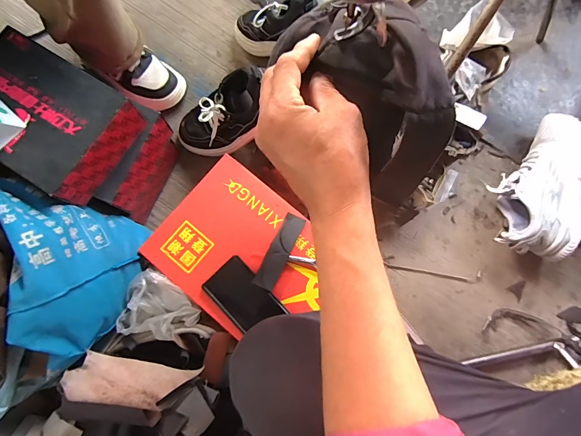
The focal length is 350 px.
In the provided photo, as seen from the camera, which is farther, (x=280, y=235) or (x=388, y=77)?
(x=280, y=235)

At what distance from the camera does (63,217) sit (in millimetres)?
464

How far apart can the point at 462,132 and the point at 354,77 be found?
0.493m

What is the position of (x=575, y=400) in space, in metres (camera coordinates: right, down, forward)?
(0.267, 0.172, 0.334)

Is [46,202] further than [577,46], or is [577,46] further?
[577,46]

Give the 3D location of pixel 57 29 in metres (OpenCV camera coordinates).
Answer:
(-0.353, -0.285, 0.516)

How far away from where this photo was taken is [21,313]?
15.67 inches

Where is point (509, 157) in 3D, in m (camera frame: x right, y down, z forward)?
(0.455, -0.124, 0.736)

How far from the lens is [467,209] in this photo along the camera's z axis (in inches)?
28.27

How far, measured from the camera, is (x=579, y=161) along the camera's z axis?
625 mm

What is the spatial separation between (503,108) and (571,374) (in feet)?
1.794

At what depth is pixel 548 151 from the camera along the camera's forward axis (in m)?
0.653

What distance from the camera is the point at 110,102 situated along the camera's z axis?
47.0 cm

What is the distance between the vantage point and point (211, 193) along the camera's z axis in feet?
1.897

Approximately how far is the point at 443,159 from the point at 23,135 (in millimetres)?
680

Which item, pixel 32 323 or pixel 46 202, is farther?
pixel 46 202

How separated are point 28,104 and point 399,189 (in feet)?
1.629

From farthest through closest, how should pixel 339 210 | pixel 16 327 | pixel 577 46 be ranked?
pixel 577 46
pixel 16 327
pixel 339 210

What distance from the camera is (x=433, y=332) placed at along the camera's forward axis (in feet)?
2.194

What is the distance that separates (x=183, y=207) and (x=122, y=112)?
16.8 centimetres

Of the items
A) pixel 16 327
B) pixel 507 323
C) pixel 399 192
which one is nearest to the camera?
pixel 399 192

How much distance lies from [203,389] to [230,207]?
283mm

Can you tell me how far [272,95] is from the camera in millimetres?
258
